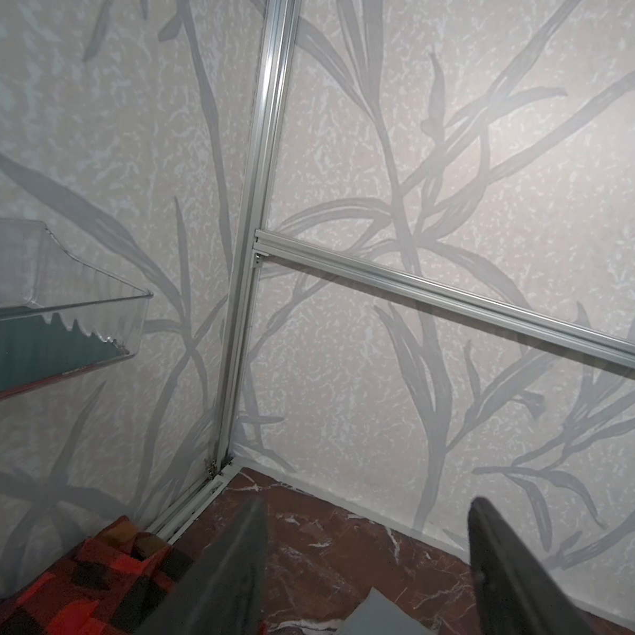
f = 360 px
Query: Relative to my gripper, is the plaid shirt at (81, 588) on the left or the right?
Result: left
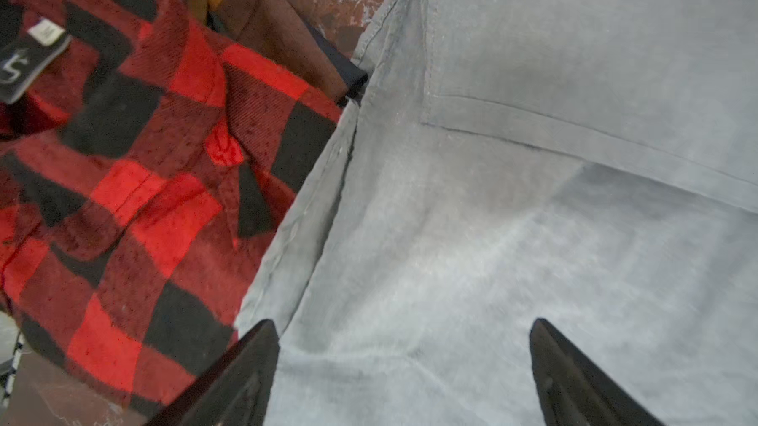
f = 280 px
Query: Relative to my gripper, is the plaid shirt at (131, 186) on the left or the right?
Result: left
